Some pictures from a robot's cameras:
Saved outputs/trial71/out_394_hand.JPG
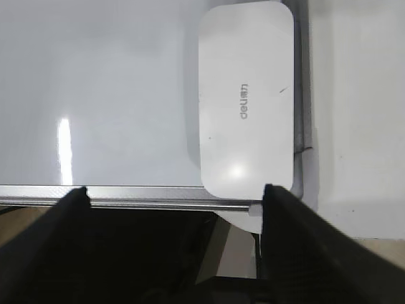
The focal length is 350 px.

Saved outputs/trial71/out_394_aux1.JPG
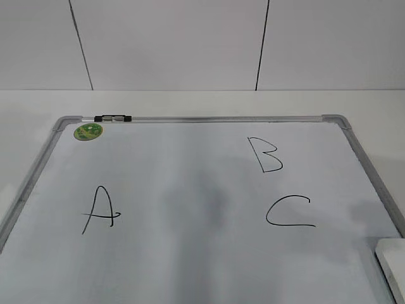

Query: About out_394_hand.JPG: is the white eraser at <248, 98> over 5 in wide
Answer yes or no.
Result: No.
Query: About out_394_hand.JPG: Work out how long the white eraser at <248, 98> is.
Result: Approximately 5.1 in.
